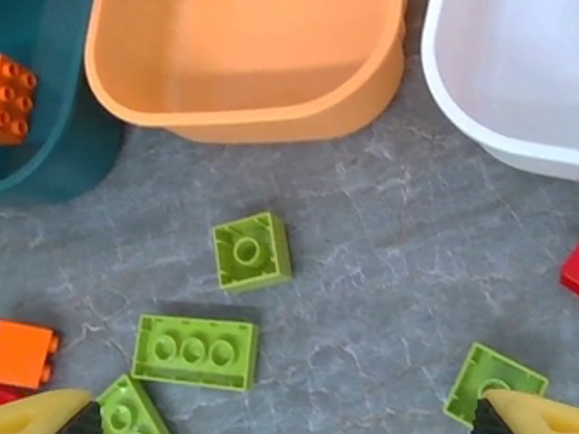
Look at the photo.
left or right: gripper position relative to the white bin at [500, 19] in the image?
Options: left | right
left
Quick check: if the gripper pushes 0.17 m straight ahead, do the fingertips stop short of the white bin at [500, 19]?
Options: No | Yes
Yes
